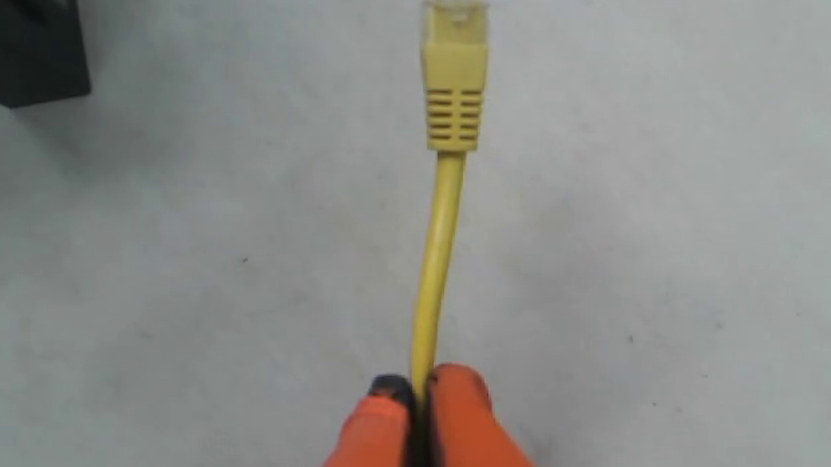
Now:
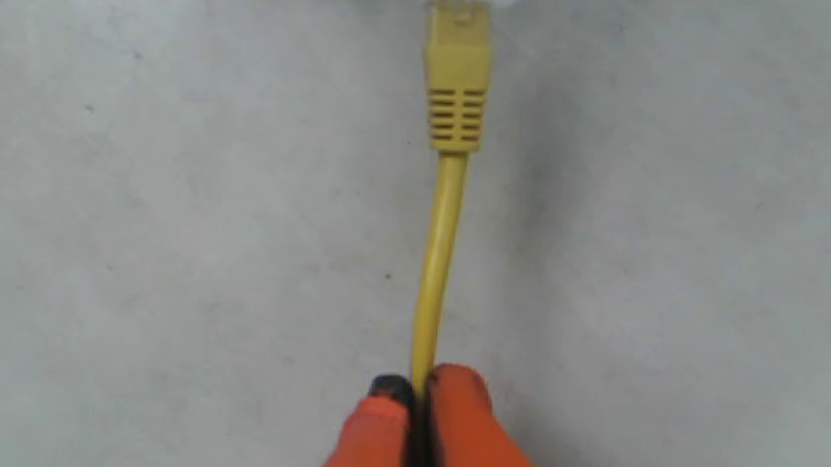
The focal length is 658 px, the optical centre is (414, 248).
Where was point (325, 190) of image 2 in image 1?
[190, 181]
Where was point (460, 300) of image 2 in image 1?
[310, 284]
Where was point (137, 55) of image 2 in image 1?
hidden
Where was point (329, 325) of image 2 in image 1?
[188, 305]
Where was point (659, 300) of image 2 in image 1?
[479, 287]
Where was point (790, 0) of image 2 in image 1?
[591, 42]
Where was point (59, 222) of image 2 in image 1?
out of view
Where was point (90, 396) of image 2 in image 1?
out of view
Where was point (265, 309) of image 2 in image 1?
[128, 289]
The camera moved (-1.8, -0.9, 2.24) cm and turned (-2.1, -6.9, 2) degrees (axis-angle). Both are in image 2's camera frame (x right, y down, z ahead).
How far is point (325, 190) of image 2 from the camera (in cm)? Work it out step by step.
In image 1: (190, 181)
Lens distortion: small
Without the rotation = (190, 181) rotated by (2.1, 6.9, -2) degrees = (272, 165)
Parallax in x = 272 − 325 = -53 px
Pixels from centre = 272 − 414 = -142 px
Depth = (focal length × move right − pixels from centre × move ahead) ÷ parallax = (658 × (-1.8) − (-142) × 2.24) ÷ (-53) = (-1184.4 − (-318.08)) ÷ (-53) = -866.32 ÷ (-53) = 16.3 cm
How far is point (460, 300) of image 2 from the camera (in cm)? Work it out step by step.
In image 1: (310, 284)
Lens distortion: small
Without the rotation = (310, 284) rotated by (2.1, 6.9, -2) degrees = (391, 262)
Parallax in x = 391 − 460 = -69 px
Pixels from centre = 391 − 414 = -23 px
Depth = (focal length × move right − pixels from centre × move ahead) ÷ parallax = (658 × (-1.8) − (-23) × 2.24) ÷ (-69) = (-1184.4 − (-51.52)) ÷ (-69) = -1132.88 ÷ (-69) = 16.4 cm
